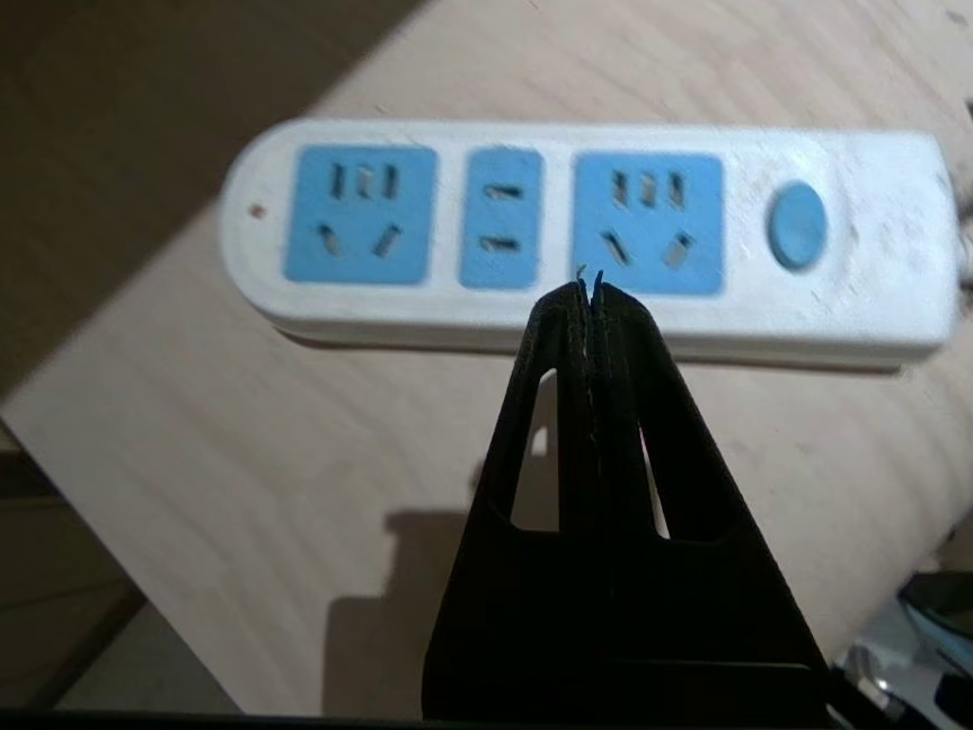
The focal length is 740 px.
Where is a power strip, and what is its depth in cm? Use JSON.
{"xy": [409, 223], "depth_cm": 18.8}
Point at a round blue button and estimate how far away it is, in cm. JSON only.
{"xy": [795, 214], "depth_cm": 17.4}
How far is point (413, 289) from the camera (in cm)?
18.6
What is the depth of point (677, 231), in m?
0.177
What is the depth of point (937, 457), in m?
0.193
